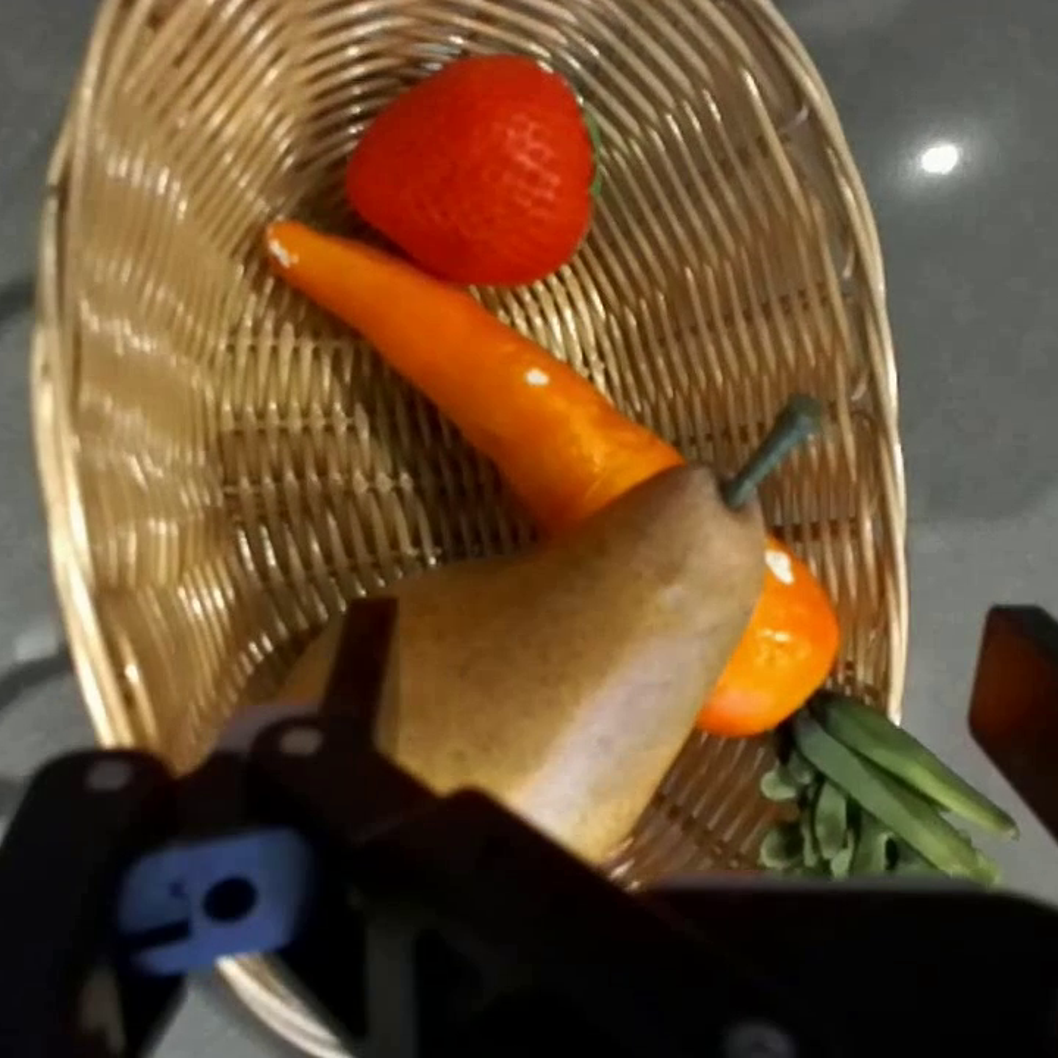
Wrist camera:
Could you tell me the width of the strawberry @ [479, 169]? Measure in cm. ~4.7 centimeters
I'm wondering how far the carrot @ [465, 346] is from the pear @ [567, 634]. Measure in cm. ~7.1 centimeters
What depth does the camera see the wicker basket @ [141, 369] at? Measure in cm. ~19.2 centimeters
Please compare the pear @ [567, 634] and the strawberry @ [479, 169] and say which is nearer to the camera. The pear
